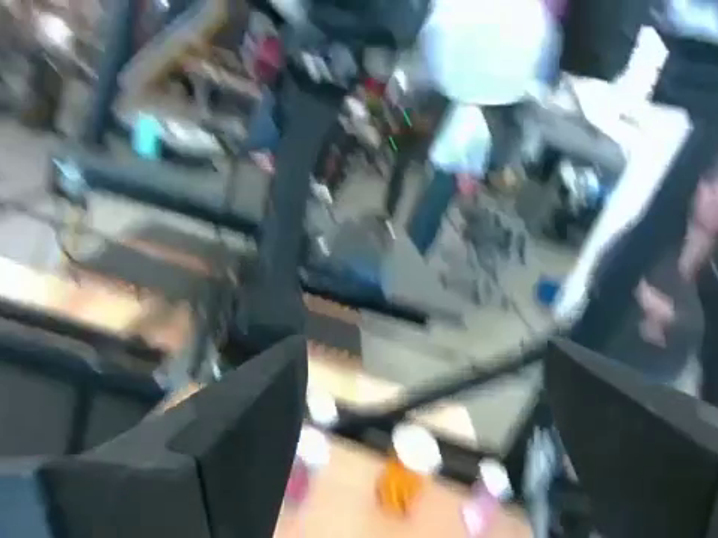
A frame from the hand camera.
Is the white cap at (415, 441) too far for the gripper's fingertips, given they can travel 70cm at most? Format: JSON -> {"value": false}
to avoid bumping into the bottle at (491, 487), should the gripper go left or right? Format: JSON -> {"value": "left"}
